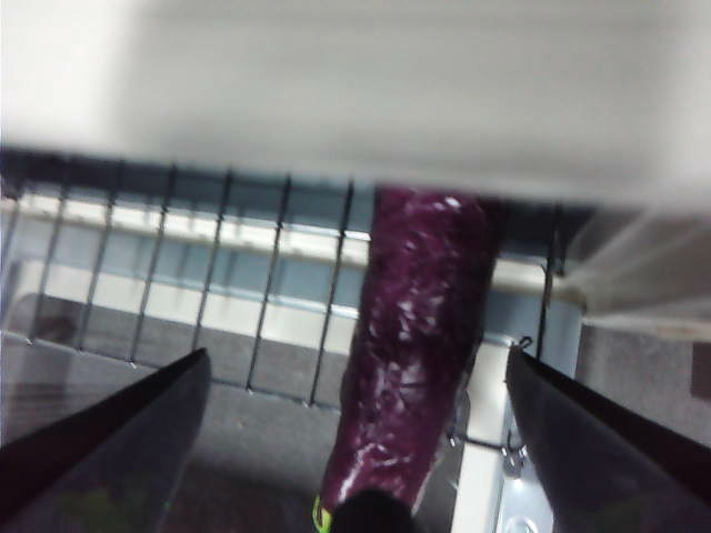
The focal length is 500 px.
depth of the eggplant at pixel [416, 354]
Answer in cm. 12.6
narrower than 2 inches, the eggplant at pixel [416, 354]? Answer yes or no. yes
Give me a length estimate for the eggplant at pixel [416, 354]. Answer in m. 0.078
